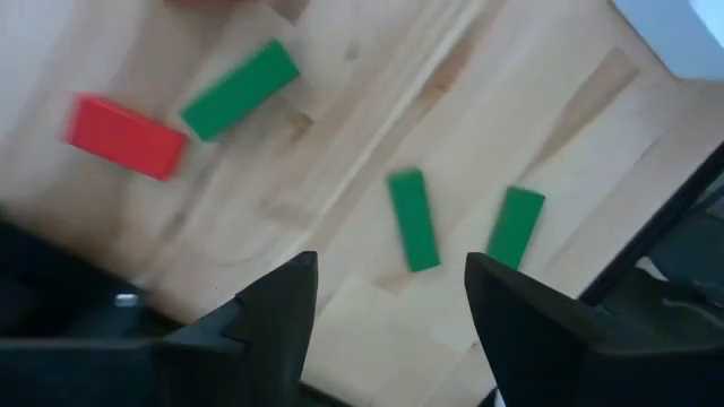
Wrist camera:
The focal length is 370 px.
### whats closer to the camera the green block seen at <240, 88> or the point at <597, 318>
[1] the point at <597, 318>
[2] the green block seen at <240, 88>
[1] the point at <597, 318>

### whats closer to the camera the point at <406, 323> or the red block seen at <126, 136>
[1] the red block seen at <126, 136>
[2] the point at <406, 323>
[1] the red block seen at <126, 136>

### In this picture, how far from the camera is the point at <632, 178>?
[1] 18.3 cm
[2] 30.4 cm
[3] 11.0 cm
[2] 30.4 cm

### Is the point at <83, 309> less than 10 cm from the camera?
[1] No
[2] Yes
[1] No

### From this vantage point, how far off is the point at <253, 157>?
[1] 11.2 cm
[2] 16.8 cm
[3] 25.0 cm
[3] 25.0 cm

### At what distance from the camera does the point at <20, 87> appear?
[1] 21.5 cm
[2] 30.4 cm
[1] 21.5 cm

